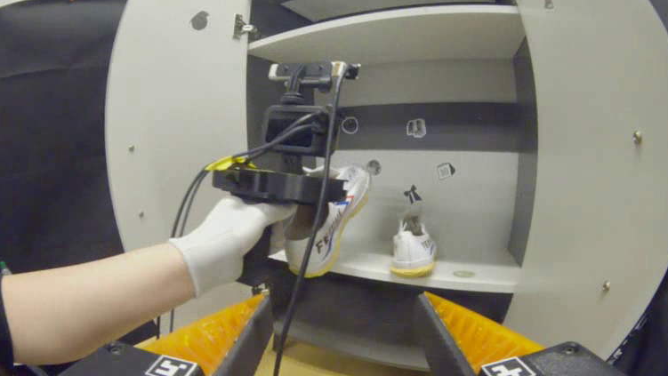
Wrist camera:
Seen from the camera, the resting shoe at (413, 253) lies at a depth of 400 mm.
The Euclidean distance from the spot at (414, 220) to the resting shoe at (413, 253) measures 111 mm.
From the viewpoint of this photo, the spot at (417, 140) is 593 mm away.
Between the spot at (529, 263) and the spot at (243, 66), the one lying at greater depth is the spot at (243, 66).
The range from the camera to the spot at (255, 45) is 453 mm.
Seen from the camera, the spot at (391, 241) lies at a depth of 659 mm.
